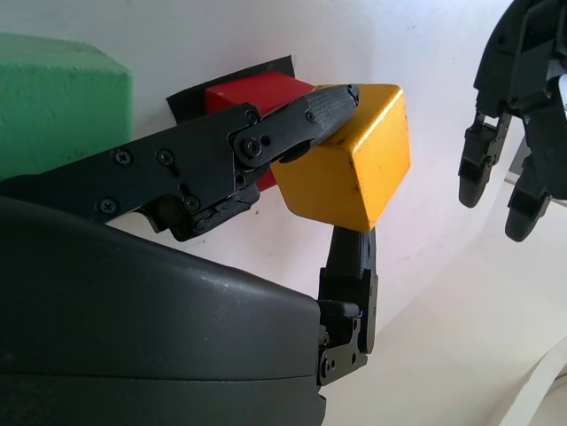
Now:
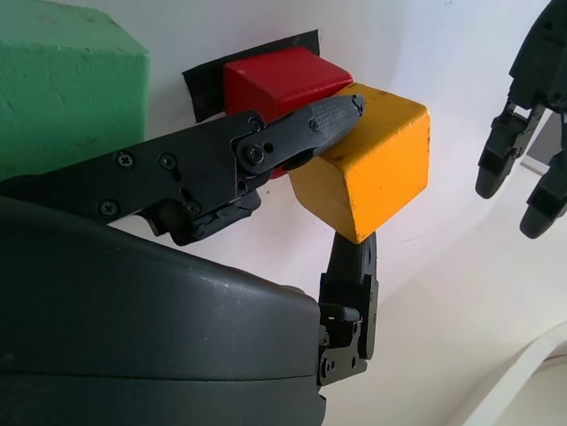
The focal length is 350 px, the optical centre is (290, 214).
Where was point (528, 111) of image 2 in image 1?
[496, 119]
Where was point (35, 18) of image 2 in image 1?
[28, 48]
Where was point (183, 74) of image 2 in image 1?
[167, 99]
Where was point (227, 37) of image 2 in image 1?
[206, 65]
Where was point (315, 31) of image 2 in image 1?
[289, 57]
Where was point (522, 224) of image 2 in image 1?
[506, 227]
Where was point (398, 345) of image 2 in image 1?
[406, 372]
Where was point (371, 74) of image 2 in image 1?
hidden
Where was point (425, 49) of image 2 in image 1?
[395, 70]
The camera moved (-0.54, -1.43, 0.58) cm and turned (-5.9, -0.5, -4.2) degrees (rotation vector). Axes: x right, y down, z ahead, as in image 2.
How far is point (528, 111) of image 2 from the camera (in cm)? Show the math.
Match in image 1: (496, 119)
Lens distortion: small
Without the rotation = (496, 119) rotated by (5.9, 0.5, 4.2) degrees = (515, 95)
Parallax in y = 95 - 111 = -16 px
Pixels from centre = 95 - 214 = -119 px
Depth = (focal length · move down - pixels from centre · move ahead) / parallax = (350 · (-1.43) - (-119) · 0.58) / (-16) = (-500.5 - (-69.02)) / (-16) = -431.48 / (-16) = 27.0 cm
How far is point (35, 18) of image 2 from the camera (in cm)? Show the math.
Match in image 1: (28, 48)
Lens distortion: small
Without the rotation = (28, 48) rotated by (5.9, 0.5, 4.2) degrees = (32, -17)
Parallax in y = -17 - 18 = -35 px
Pixels from centre = -17 - 214 = -231 px
Depth = (focal length · move down - pixels from centre · move ahead) / parallax = (350 · (-1.43) - (-231) · 0.58) / (-35) = (-500.5 - (-133.98)) / (-35) = -366.52 / (-35) = 10.5 cm
